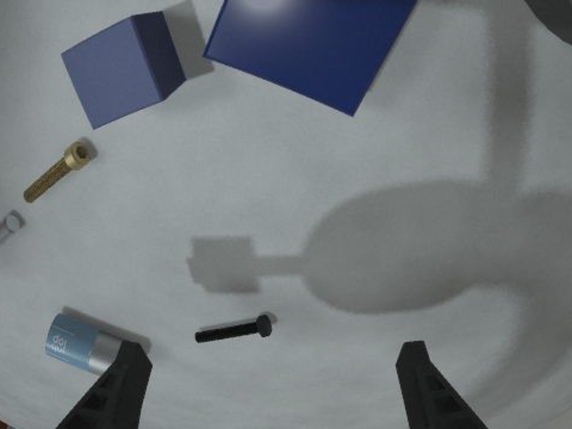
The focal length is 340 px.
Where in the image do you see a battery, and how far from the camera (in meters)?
[81, 344], 0.150 meters

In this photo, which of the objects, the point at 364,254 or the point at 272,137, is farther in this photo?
the point at 364,254

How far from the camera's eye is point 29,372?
8.69 inches

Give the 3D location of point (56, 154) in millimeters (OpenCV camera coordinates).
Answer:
(-87, -23, 108)

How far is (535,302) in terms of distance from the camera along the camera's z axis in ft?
0.55

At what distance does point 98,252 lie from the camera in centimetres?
13.6

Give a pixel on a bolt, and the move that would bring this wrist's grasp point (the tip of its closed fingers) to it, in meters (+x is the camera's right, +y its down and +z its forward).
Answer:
(237,330), offset (-0.018, 0.008, 0.052)

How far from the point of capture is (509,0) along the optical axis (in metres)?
0.08

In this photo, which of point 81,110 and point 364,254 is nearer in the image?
point 81,110

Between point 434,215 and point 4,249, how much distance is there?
20.8 centimetres

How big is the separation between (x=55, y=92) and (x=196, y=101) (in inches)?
2.08

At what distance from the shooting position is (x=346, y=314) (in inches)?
6.31

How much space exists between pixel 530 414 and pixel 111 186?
54.8 centimetres

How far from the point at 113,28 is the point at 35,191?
0.262 feet

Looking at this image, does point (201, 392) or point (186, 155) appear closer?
point (186, 155)

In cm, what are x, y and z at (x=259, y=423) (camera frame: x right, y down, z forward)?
(-2.5, 17.7, 25.1)

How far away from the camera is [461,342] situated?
185 mm

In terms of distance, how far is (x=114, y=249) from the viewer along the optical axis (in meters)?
0.14

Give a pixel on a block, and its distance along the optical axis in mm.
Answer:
(124,68), 71 mm

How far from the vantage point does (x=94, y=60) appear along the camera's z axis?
69 mm
